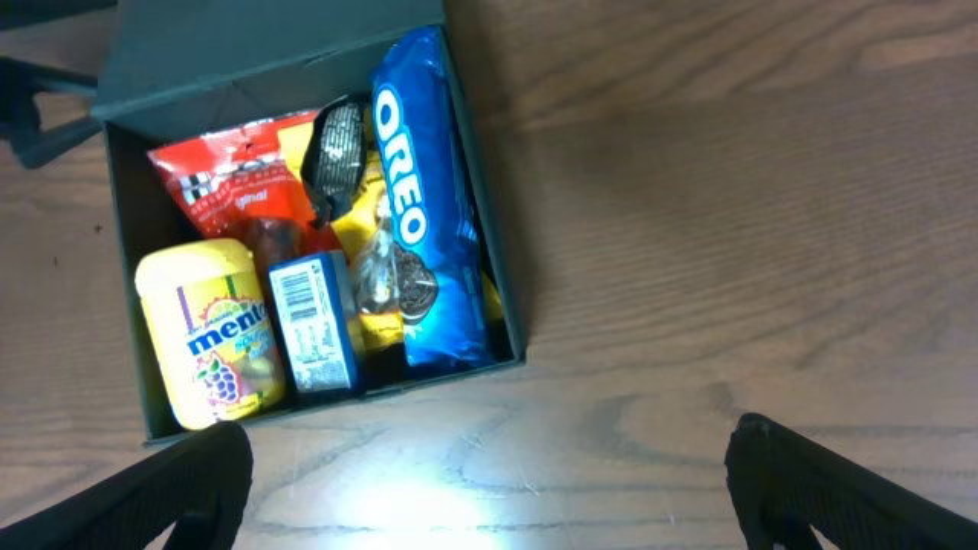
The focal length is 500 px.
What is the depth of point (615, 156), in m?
0.320
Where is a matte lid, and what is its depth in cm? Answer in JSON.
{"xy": [191, 45], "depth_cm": 27.2}
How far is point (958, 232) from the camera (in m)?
0.296
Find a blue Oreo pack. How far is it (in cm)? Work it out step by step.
Position in the image: (436, 237)
Opposite edges: (405, 36), (452, 366)
Span in the image = √((452 − 405)² + (366 − 36)²) = 333 px
Real span ≈ 16.6 cm
Depth = focal length × real span / span in the image = 500 × 16.6 / 333 = 24.9 cm
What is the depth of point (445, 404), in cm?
31.5
